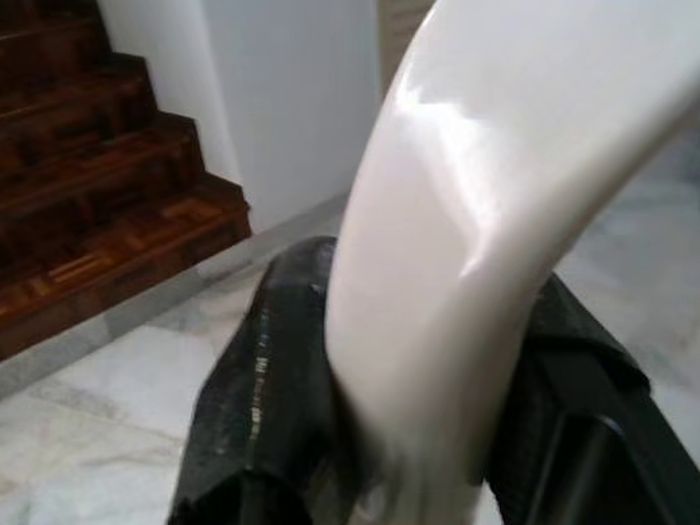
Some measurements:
depth of point (308, 352) (inches) = 2.4
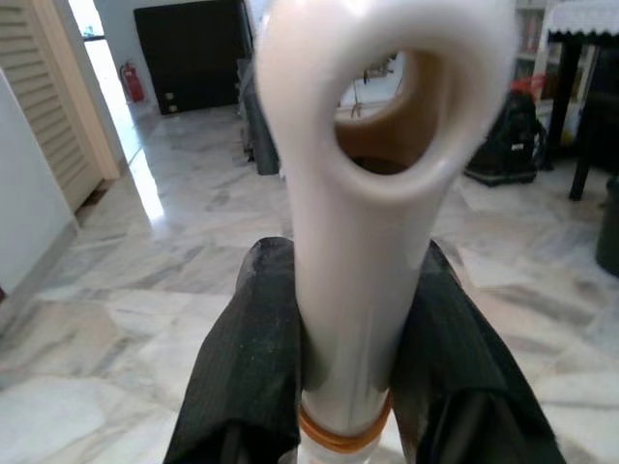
depth of point (457, 293) (inches) = 2.9
